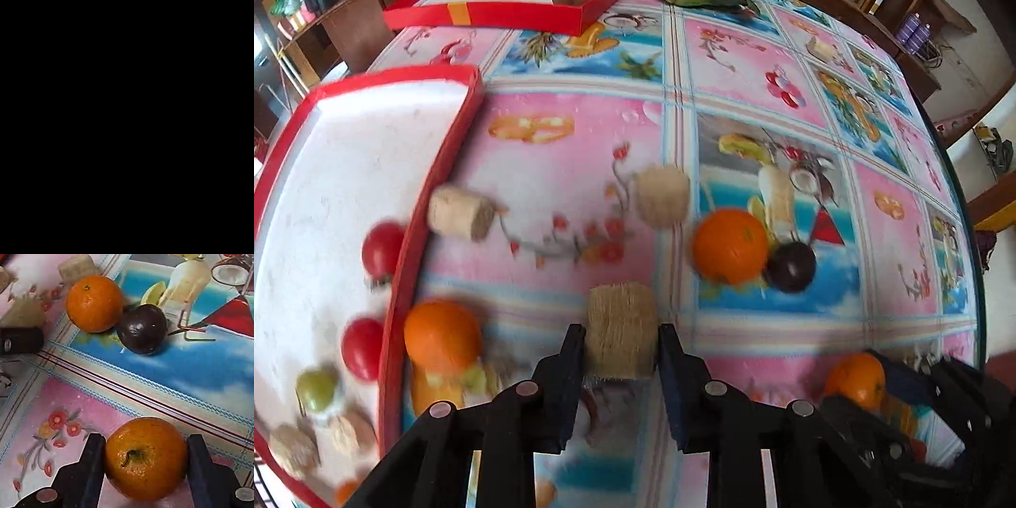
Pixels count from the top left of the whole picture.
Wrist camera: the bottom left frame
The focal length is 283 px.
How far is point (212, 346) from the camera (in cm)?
15.7
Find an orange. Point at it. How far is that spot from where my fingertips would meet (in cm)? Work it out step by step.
Where the fingertips would meet: pixel (146, 446), depth: about 12.9 cm
Orange: pixel (145, 465), depth: about 9.8 cm
Forward = object depth - fingertip depth = 9.8 - 12.9 = -3.1 cm
Right of the fingertips: about -0.1 cm
Down from the fingertips: about -0.1 cm
Straight-line distance = sqrt(forward^2 + right^2 + down^2) = sqrt((-3.1)^2 + (-0.1)^2 + (-0.1)^2) = 3.1 cm
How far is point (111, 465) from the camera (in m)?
0.105
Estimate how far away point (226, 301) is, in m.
0.167
